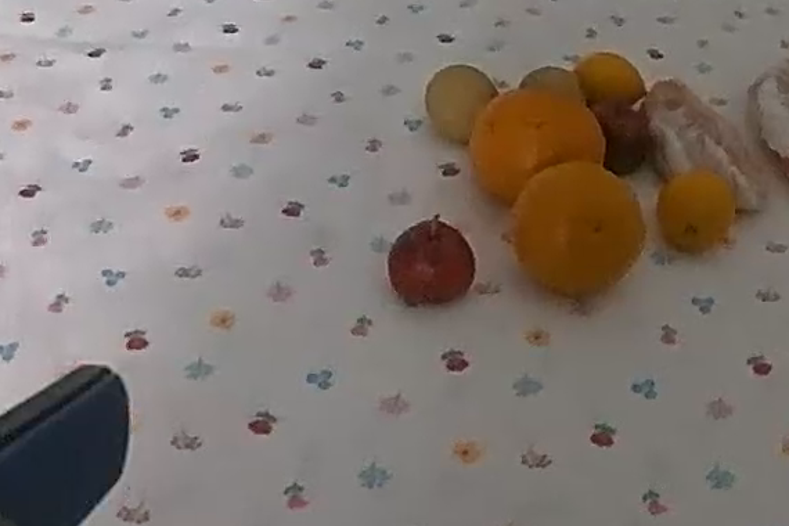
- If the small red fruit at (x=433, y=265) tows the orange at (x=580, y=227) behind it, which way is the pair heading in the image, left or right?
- Left.
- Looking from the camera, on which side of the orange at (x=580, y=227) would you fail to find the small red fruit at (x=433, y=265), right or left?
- Right.
